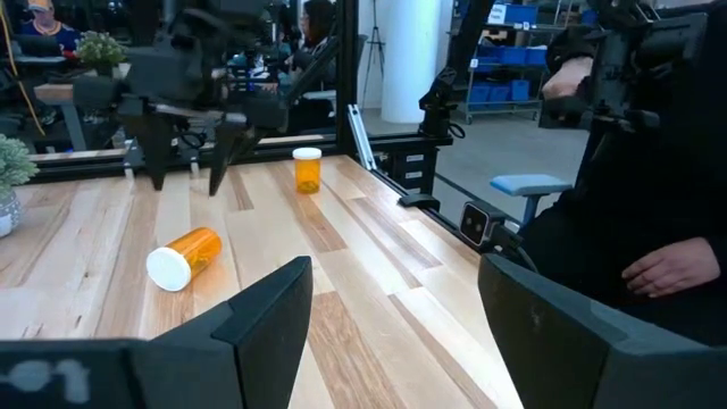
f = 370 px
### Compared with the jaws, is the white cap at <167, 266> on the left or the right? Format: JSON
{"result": "left"}

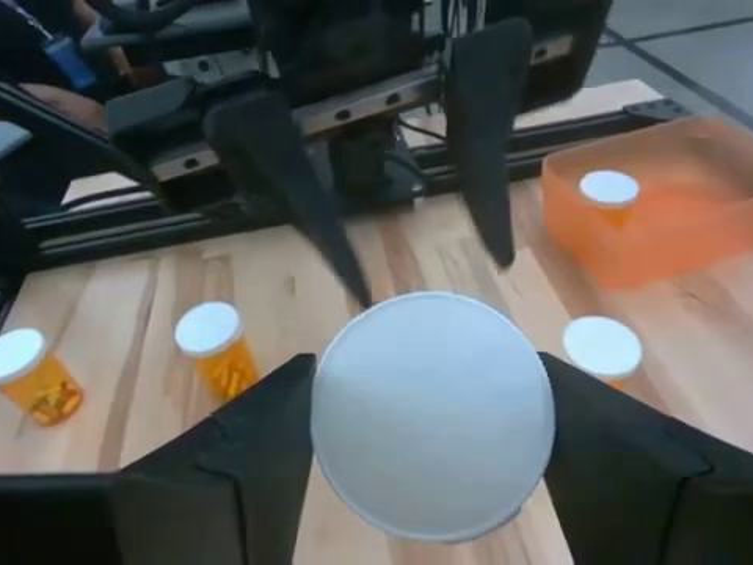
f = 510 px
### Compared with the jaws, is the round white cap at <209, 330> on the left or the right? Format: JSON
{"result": "left"}

